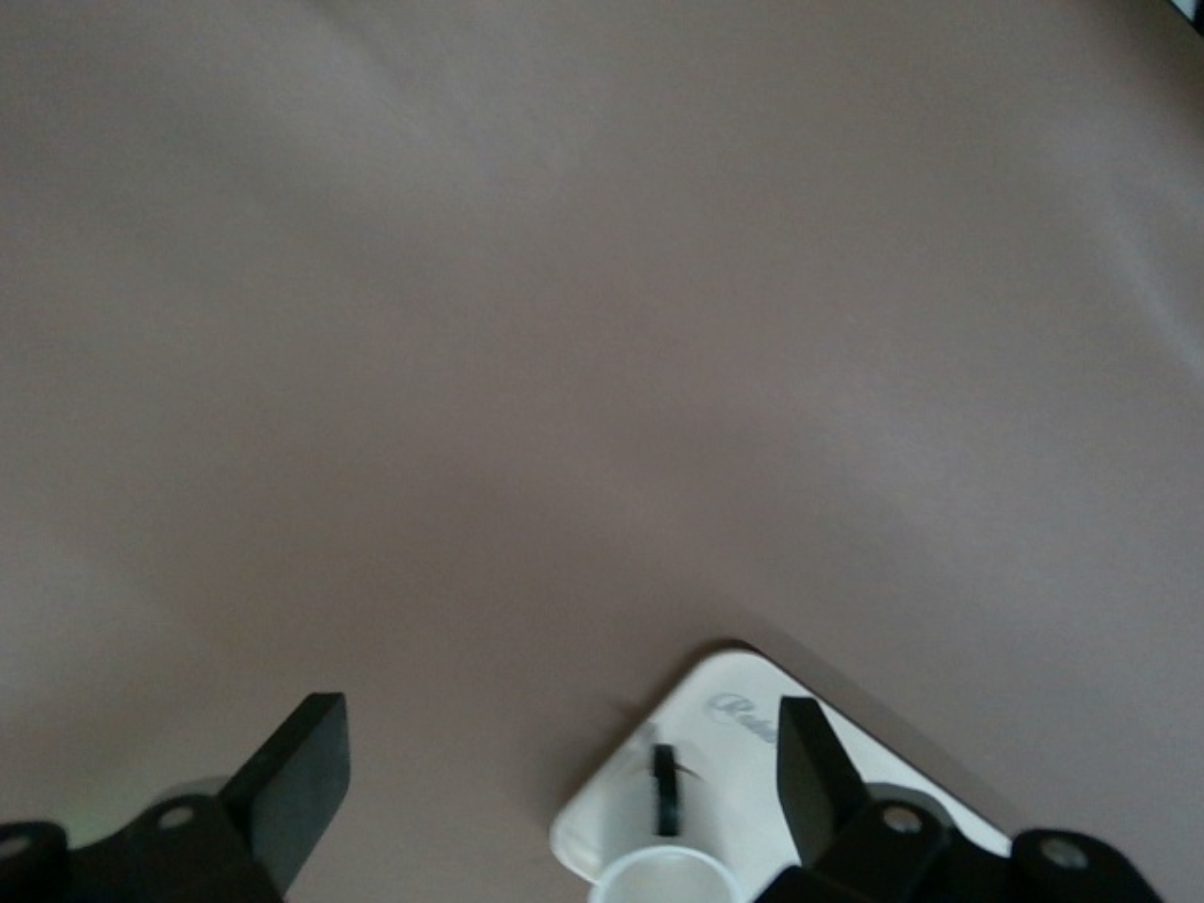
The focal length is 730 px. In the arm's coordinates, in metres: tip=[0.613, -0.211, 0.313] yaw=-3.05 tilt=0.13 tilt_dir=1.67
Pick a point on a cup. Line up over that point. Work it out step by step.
Cup: at (663, 817)
Spot straight below the gripper: (590, 450)
Gap right in the picture ≈ 0.039 m
Gap up in the picture ≈ -0.218 m
Picture right, in the arm's axes = (cos(yaw), sin(yaw)) = (cos(-3.05), sin(-3.05)) = (-0.996, -0.091)
Picture up, in the arm's axes = (-sin(yaw), cos(yaw)) = (0.091, -0.996)
Move = gap right × picture right + gap up × picture up = 0.039 × (-0.996, -0.091) + (-0.218) × (0.091, -0.996) = (-0.059, 0.214) m
New position = tip + move = (0.613, -0.211) + (-0.059, 0.214) = (0.554, 0.003) m
Distance to move = √((-0.059)² + 0.214²) = 0.222 m
Already lined up (within 0.02 m)? 0.222 ≥ 0.02, so no
